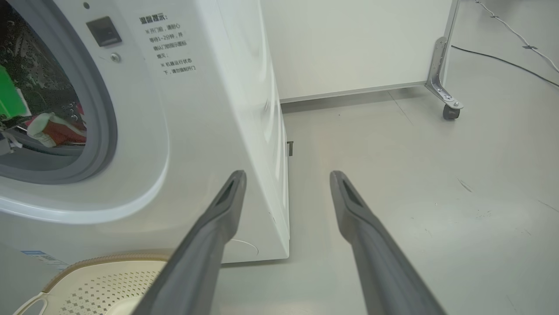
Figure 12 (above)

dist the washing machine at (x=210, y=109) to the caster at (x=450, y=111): 837mm.
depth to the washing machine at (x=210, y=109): 216mm.
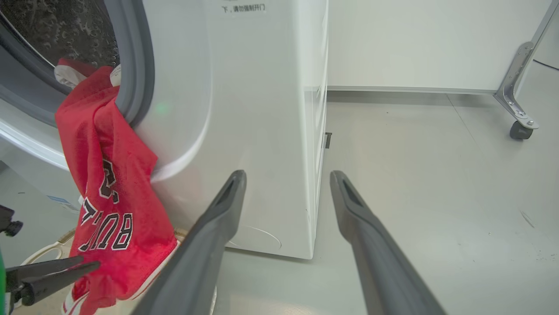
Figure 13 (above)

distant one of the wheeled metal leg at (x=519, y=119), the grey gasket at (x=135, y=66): The wheeled metal leg.
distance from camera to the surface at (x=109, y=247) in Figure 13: 311mm.
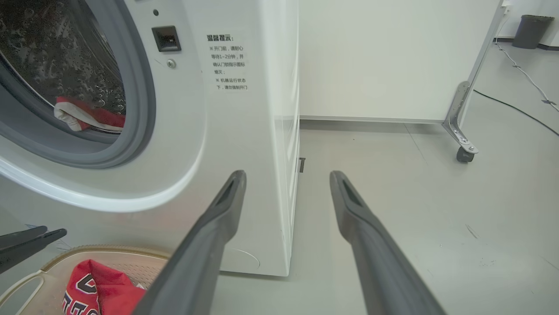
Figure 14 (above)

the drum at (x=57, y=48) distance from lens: 465mm.
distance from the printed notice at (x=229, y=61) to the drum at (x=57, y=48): 569mm.
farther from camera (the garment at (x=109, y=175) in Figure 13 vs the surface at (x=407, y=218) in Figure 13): The surface at (x=407, y=218) in Figure 13.
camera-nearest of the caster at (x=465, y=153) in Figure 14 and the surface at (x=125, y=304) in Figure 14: The surface at (x=125, y=304) in Figure 14.
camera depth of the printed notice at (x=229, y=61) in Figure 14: 186mm.
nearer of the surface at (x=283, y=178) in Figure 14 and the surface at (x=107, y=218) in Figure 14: The surface at (x=283, y=178) in Figure 14.
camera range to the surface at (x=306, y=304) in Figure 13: 383mm.
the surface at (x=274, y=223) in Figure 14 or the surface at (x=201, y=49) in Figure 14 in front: The surface at (x=201, y=49) in Figure 14.
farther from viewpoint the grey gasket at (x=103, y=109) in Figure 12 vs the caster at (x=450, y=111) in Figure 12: The caster.
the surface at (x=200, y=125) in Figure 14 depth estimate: 248mm.
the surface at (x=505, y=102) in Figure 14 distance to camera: 1090mm.
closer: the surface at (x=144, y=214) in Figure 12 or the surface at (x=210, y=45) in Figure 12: The surface at (x=210, y=45) in Figure 12.
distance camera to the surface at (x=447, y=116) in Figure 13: 737mm.
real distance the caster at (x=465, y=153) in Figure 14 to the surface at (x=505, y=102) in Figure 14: 747mm.
